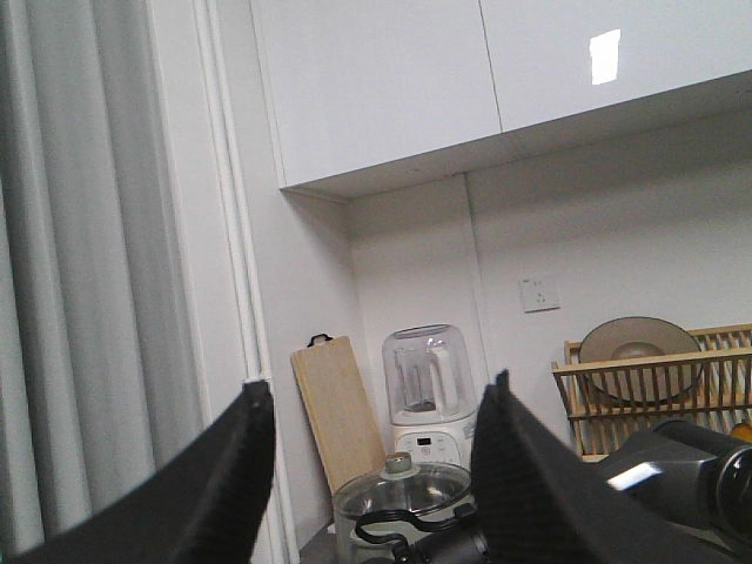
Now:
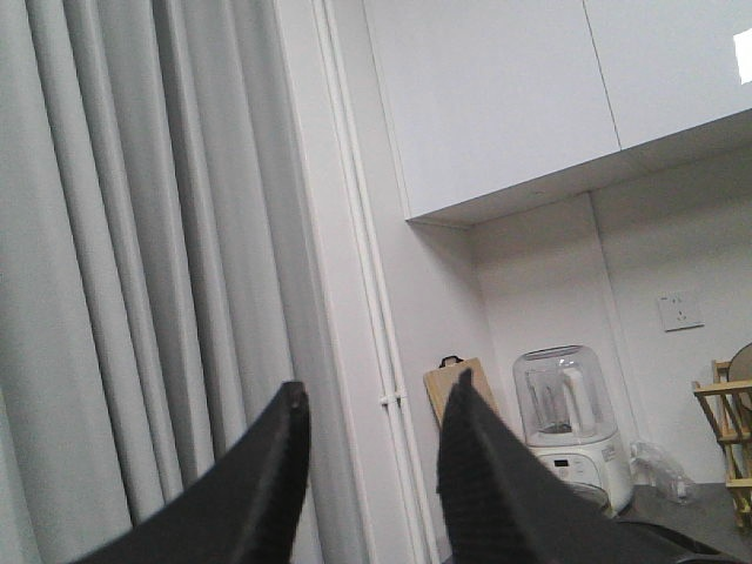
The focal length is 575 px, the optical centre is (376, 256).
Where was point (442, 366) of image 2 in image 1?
[311, 344]
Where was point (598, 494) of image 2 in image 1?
[459, 473]
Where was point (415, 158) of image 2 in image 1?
[292, 121]
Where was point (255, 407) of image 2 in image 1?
[90, 390]
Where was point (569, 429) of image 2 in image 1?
[433, 407]
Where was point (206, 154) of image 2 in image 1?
[37, 88]
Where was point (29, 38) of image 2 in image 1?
out of view
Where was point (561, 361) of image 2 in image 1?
[429, 340]
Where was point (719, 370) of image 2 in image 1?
[571, 350]
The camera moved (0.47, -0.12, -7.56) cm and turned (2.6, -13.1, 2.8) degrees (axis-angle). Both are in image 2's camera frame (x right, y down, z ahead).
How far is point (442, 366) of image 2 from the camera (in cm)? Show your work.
Match in image 1: (311, 344)
Lens distortion: small
With the camera's turn undone = (311, 344) rotated by (-2.6, 13.1, -2.8) degrees = (448, 371)
Disparity in x = 448 - 442 = 6 px, too small to triangulate
Estimated depth ≈ 131.7 cm
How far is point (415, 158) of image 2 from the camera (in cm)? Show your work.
Match in image 1: (292, 121)
Lens distortion: small
With the camera's turn undone = (292, 121) rotated by (-2.6, 13.1, -2.8) degrees = (419, 150)
Disparity in y = 150 - 158 = -8 px, too small to triangulate
Estimated depth ≈ 135.6 cm
